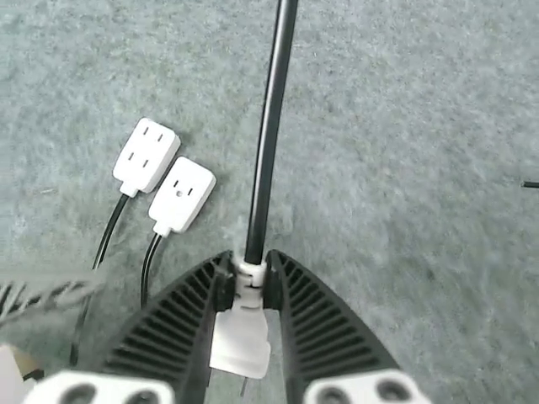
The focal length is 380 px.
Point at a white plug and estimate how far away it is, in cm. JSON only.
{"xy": [240, 337], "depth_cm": 12.6}
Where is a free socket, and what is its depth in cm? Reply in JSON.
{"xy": [183, 196], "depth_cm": 27.4}
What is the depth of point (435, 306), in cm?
27.9
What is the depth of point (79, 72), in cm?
30.3
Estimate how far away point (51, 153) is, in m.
0.297
